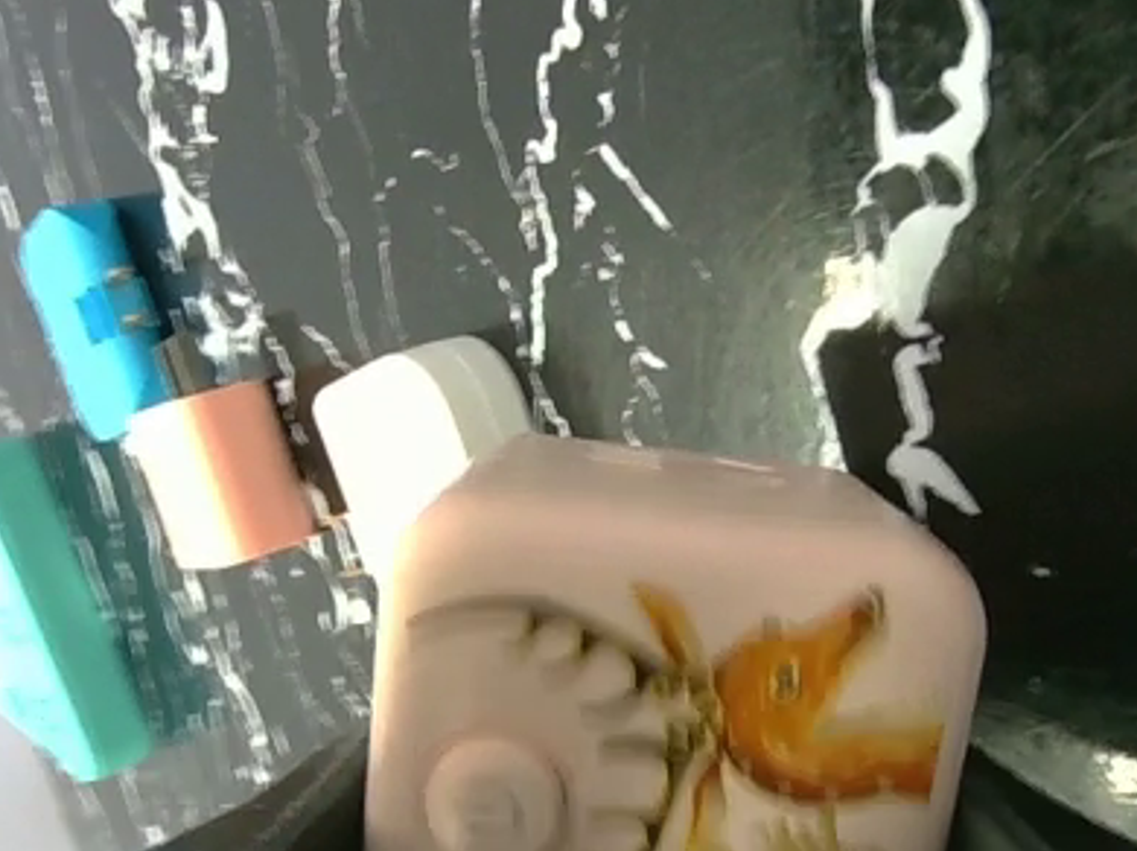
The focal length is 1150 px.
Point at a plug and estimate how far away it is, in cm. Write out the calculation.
Pixel: (666, 776)
Edges: (371, 728), (956, 789)
Apparent span = sqrt((956 - 371)^2 + (789 - 728)^2) = 588 px
Real span ≈ 5.4 cm
Depth = focal length * real span / apparent span = 1150 * 5.4 / 588 = 10.6 cm
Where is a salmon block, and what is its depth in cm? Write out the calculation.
Pixel: (220, 476)
Edges: (188, 393), (255, 558)
Apparent span = sqrt((255 - 188)^2 + (558 - 393)^2) = 178 px
Real span ≈ 4.2 cm
Depth = focal length * real span / apparent span = 1150 * 4.2 / 178 = 27.1 cm
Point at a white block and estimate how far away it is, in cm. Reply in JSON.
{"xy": [421, 426], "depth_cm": 20.4}
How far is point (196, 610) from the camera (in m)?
0.397
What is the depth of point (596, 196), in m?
0.176
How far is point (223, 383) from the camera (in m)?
0.309
